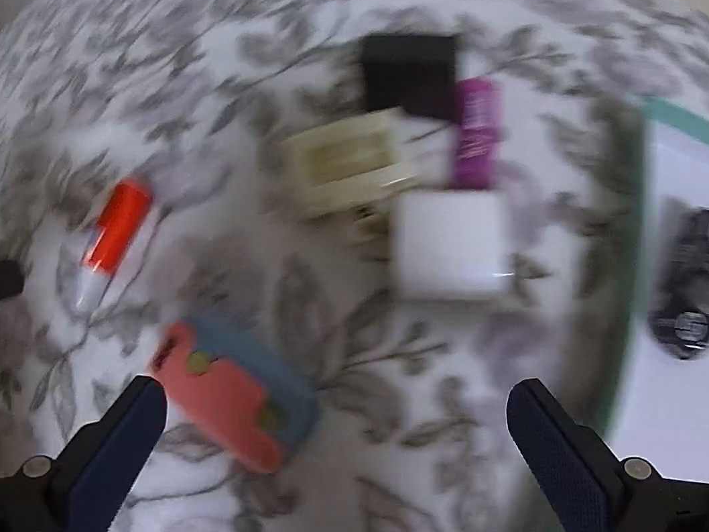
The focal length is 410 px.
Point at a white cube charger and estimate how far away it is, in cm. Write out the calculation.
Location: (449, 245)
Edge pixels: (452, 190), (452, 300)
Apparent size = 300 − 190 = 110 px
Physical size ≈ 4.3 cm
Depth = focal length × physical size / apparent size = 410 × 4.3 / 110 = 16.0 cm
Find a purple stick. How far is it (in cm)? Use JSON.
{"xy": [476, 131], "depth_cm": 18.5}
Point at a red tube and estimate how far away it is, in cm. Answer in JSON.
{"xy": [118, 231], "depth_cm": 19.4}
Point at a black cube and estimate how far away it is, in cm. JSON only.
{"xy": [409, 75], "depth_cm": 17.9}
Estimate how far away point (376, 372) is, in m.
0.161
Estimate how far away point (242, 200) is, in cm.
20.5
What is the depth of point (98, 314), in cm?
19.5
